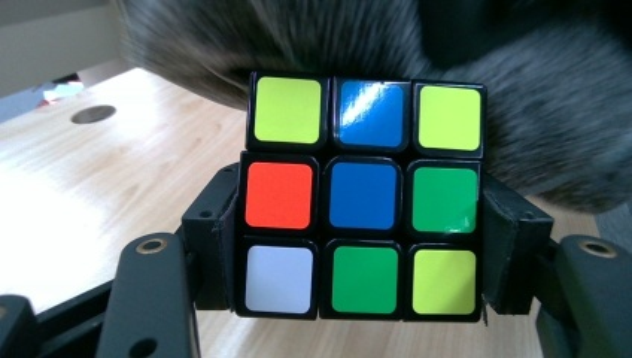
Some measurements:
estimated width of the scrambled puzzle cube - 6.3 cm
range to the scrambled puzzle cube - 8.4 cm
